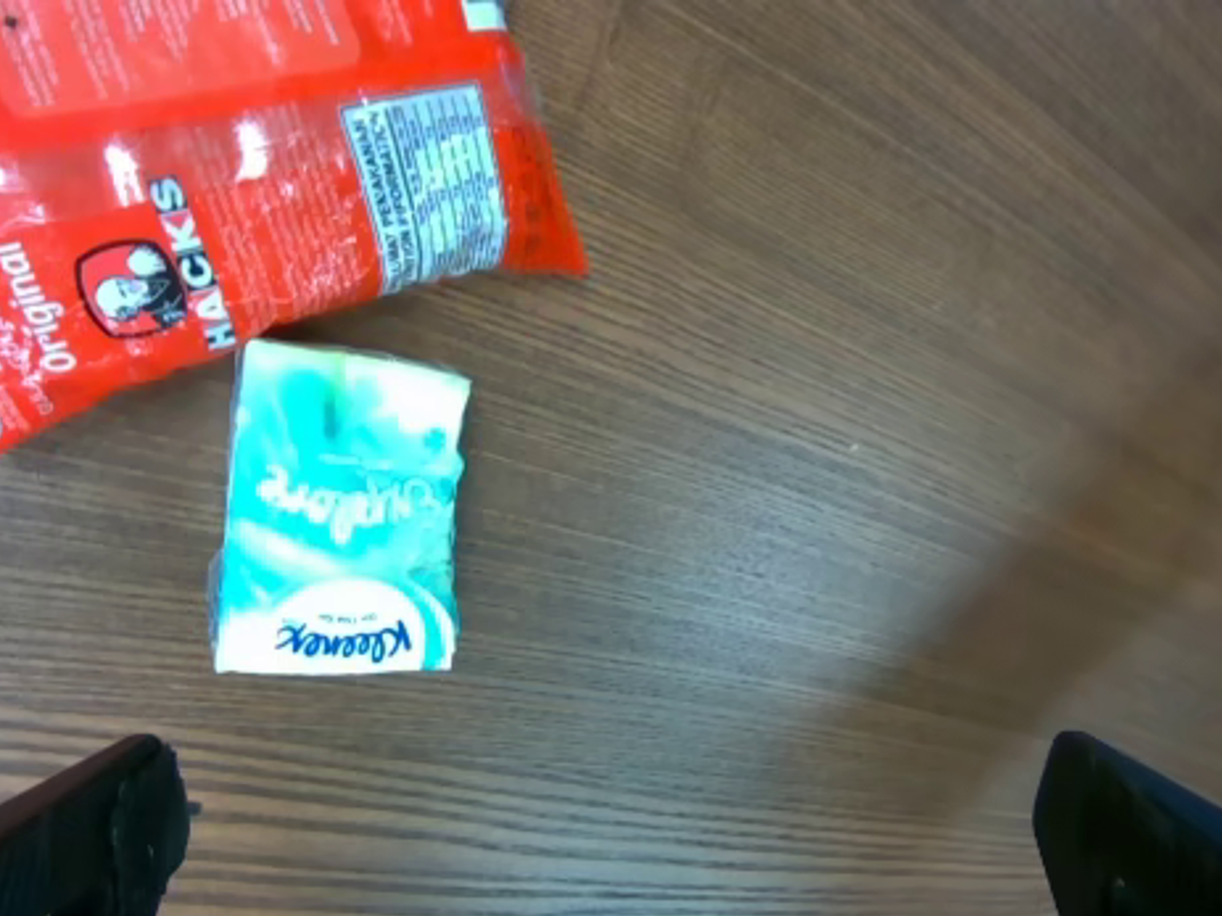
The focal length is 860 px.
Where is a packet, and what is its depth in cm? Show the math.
Pixel: (331, 576)
Edge pixels: (332, 674), (346, 352)
Apparent size = √((346 - 332)² + (674 - 352)²) = 322 px
True size ≈ 7.1 cm
Distance = focal length · true size / apparent size = 860 · 7.1 / 322 = 19.0 cm
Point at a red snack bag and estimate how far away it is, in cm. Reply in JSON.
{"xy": [183, 170], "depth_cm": 15.9}
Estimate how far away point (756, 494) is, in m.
0.28
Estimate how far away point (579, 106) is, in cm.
23.3
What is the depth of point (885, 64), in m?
0.28
